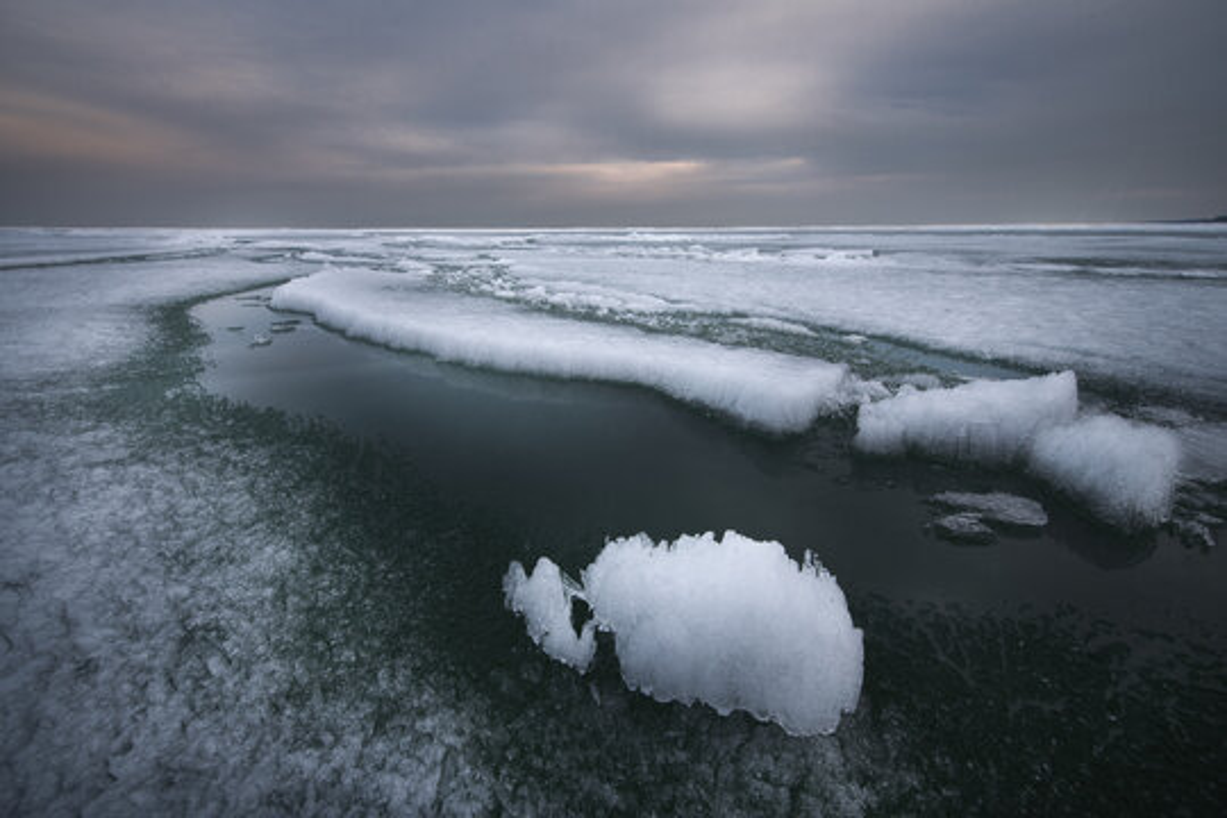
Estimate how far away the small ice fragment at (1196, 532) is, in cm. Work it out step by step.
Opposite edges: (1171, 529), (1214, 536)
Physical span ≈ 24.9 cm
Span in pixels = sqrt((1214 - 1171)^2 + (536 - 529)^2) = 44 px
Focal length ≈ 530 px
Distance = focal length * physical span / span in pixels = 530 * 24.9 / 44 = 299.9 cm
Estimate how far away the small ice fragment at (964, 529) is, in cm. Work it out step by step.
Opposite edges: (934, 525), (993, 529)
Physical span ≈ 35.1 cm
Span in pixels = sqrt((993 - 934)^2 + (529 - 525)^2) = 59 px
Distance = focal length * physical span / span in pixels = 530 * 35.1 / 59 = 315.3 cm
